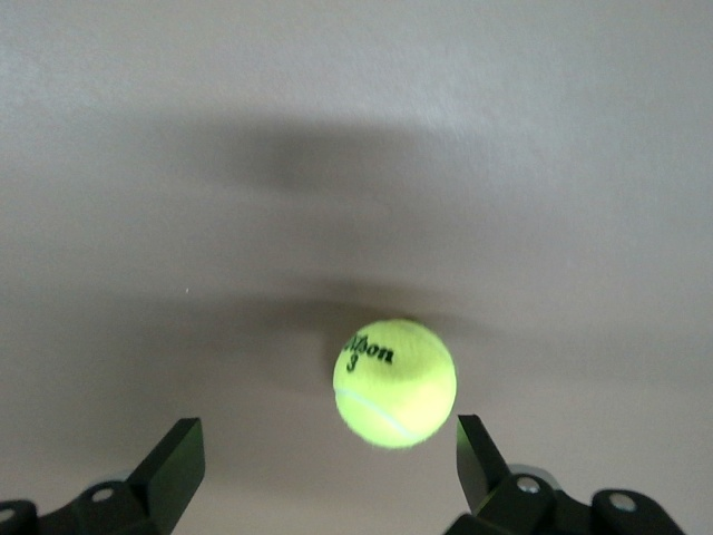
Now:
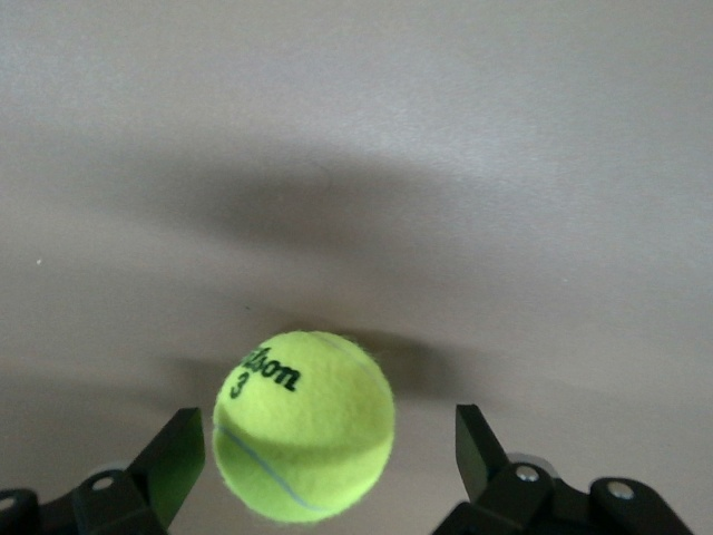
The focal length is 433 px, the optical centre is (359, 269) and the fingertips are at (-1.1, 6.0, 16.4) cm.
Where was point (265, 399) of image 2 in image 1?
[373, 371]
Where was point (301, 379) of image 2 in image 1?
[395, 356]
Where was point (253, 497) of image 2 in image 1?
[370, 433]
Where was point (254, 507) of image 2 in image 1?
[372, 440]
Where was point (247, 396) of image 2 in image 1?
[359, 370]
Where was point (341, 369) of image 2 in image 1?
[419, 346]
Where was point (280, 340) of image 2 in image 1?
[373, 329]
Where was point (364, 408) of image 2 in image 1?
[438, 370]
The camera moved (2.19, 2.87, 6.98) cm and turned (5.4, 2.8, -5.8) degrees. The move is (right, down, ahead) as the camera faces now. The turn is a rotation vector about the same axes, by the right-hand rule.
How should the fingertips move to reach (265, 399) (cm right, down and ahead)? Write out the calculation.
In image 1: (373, 371)
Lens distortion: small
Corrected for the turn = (373, 371) rotated by (-5.4, -2.8, 5.8) degrees = (339, 415)
Shift in x = 339 - 265 = 74 px
Pixels from centre = 339 - 359 = -20 px
Depth = (focal length · move right - pixels from centre · move ahead) / shift = (433 · 2.19 - (-20) · 6.98) / 74 = (948.27 - (-139.6)) / 74 = 1087.87 / 74 = 14.7 cm
Right of the camera = (x - centre x) · depth / focal length = (265 - 359) · 14.7 / 433 = -3.2 cm
Down from the camera = (y - centre y) · depth / focal length = (399 - 269) · 14.7 / 433 = 4.4 cm
Offset = (right, down, depth) - fingertips = (-3.2, 4.4, 14.7) - (-1.1, 6.0, 16.4) = (-2.1, -1.6, -1.7) cm
Is that point where the fingertips would close? maybe
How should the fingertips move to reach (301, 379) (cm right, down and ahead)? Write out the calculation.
In image 1: (395, 356)
Lens distortion: small
Corrected for the turn = (395, 356) rotated by (-5.4, -2.8, 5.8) degrees = (363, 401)
Shift in x = 363 - 301 = 62 px
Pixels from centre = 363 - 359 = 4 px
Depth = (focal length · move right - pixels from centre · move ahead) / shift = (433 · 2.19 - 4 · 6.98) / 62 = (948.27 - 27.92) / 62 = 920.35 / 62 = 14.8 cm
Right of the camera = (x - centre x) · depth / focal length = (301 - 359) · 14.8 / 433 = -2.0 cm
Down from the camera = (y - centre y) · depth / focal length = (379 - 269) · 14.8 / 433 = 3.8 cm
Offset = (right, down, depth) - fingertips = (-2.0, 3.8, 14.8) - (-1.1, 6.0, 16.4) = (-0.9, -2.2, -1.6) cm
Is that point where the fingertips would close? no
